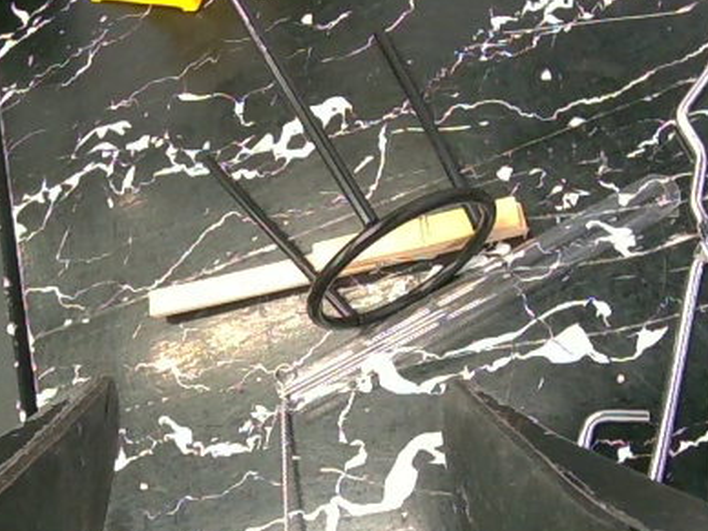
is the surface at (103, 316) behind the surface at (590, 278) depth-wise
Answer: yes
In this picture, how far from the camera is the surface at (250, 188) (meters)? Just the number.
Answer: 0.355
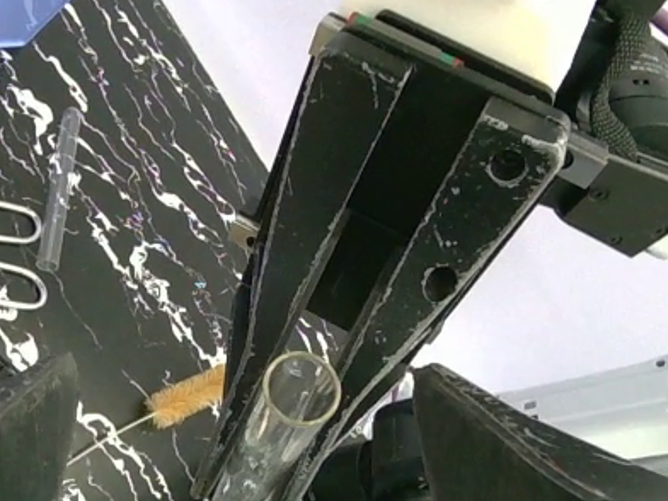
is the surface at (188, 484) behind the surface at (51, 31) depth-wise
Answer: no
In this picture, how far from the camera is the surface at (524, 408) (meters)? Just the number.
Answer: 0.480
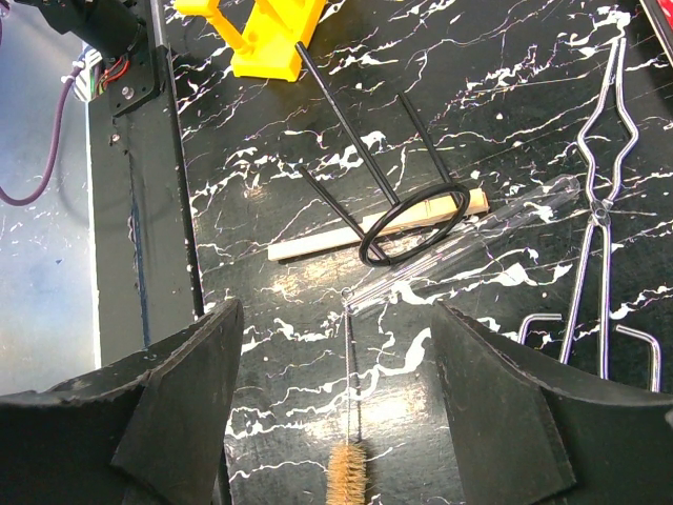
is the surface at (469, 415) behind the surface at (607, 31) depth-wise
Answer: no
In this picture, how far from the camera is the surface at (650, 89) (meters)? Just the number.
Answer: 0.272
